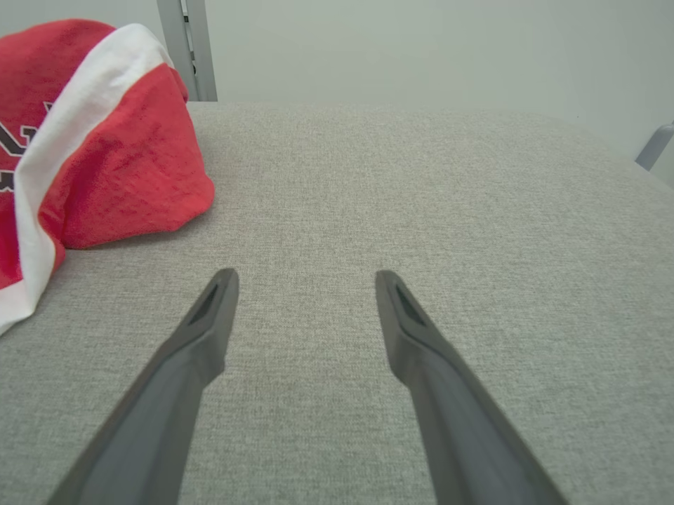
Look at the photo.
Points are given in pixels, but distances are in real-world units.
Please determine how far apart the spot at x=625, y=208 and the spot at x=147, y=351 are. About 0.322 meters
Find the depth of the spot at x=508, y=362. About 0.165 meters
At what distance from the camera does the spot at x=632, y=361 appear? About 0.172 meters
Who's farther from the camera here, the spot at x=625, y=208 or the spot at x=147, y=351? The spot at x=625, y=208
